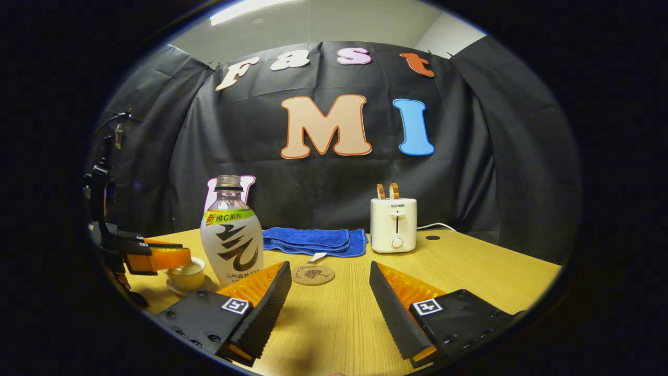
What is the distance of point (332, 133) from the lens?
633 millimetres

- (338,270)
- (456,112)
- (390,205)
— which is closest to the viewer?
(338,270)

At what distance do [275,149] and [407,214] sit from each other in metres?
0.583

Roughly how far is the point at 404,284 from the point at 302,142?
0.654 m

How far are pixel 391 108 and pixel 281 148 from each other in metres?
0.515

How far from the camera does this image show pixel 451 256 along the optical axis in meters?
0.321

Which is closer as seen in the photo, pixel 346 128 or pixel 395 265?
pixel 395 265

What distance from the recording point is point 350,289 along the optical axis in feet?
0.827

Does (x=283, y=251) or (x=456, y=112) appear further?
(x=456, y=112)

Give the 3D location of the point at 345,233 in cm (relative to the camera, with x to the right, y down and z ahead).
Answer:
(3.9, 16.1, 55.3)

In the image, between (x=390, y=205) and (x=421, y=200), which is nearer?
(x=390, y=205)

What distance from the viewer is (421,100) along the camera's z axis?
1.912 ft

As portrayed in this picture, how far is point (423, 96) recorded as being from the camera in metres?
0.581

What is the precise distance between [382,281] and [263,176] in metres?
0.678

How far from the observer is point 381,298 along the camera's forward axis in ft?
0.342

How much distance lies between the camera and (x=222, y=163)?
0.690 m

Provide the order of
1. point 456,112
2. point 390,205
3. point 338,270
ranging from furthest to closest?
point 456,112, point 390,205, point 338,270

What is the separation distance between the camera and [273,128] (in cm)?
65.5

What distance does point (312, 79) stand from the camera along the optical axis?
2.092ft

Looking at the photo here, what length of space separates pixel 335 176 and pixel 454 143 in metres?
0.552

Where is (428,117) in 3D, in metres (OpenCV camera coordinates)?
(0.416, -0.375, 0.583)

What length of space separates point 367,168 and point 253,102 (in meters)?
0.687

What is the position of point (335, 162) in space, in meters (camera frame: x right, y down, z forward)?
(0.006, -0.132, 0.643)
